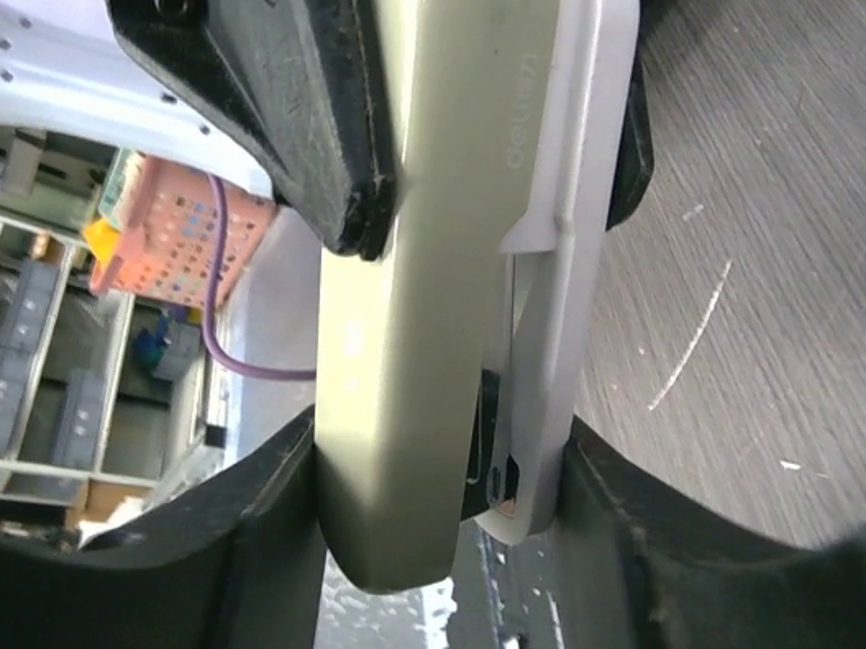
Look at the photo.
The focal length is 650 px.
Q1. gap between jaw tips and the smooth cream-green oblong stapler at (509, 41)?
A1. 0.089 meters.

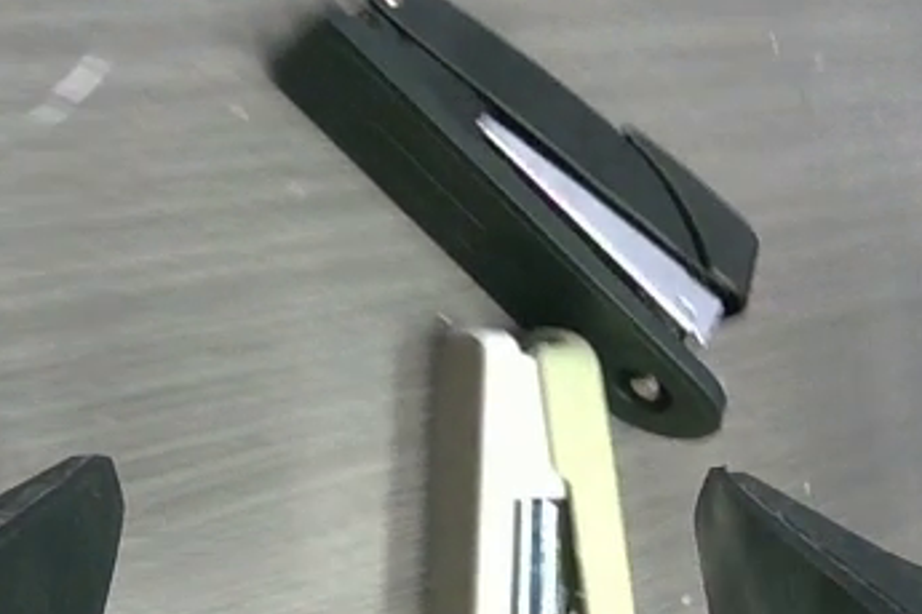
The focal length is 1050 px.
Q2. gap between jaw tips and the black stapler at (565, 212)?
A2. 0.154 meters.

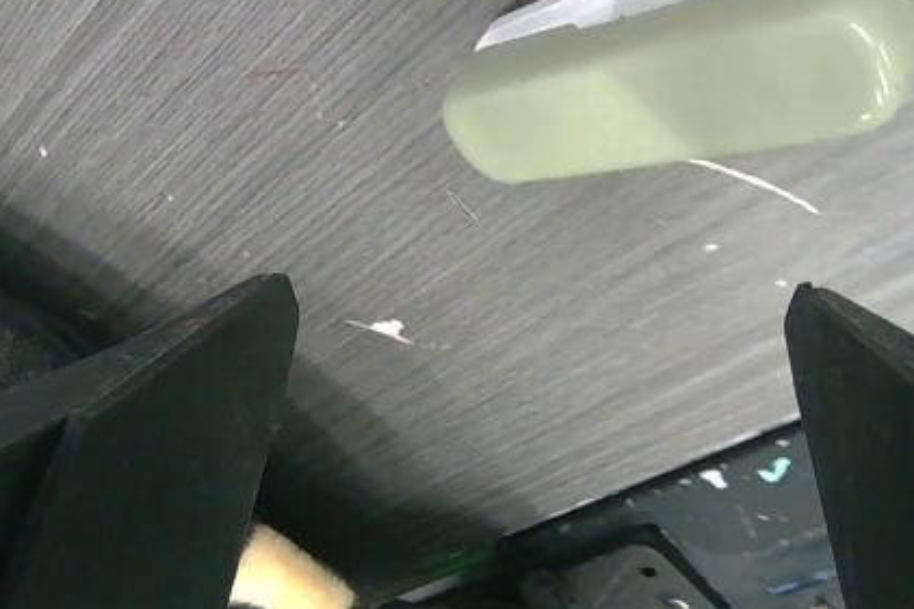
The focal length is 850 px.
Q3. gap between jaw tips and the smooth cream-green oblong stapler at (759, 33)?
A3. 0.062 meters.

